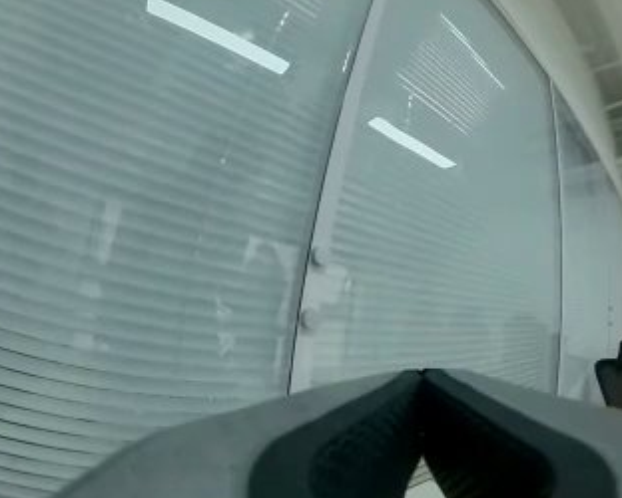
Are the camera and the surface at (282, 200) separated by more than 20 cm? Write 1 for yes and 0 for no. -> 1
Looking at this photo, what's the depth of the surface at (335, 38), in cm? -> around 53.4 cm
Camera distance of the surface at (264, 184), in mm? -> around 474 mm
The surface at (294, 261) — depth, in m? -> around 0.487 m
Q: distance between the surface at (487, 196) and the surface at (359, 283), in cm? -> around 48.5 cm
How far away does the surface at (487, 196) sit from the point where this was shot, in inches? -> around 28.4 in
